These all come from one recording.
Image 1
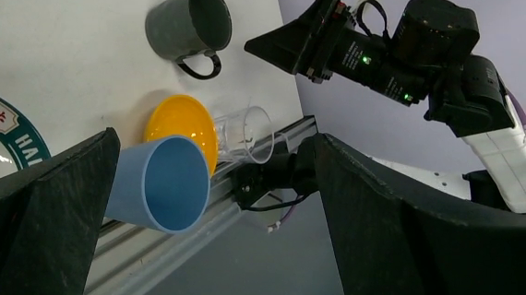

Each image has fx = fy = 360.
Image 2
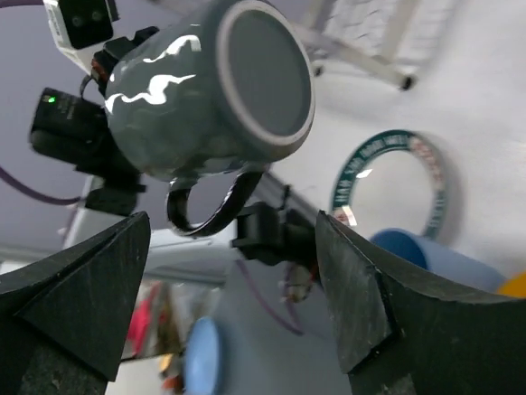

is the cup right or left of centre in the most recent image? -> right
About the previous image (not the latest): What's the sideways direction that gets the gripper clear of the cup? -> right
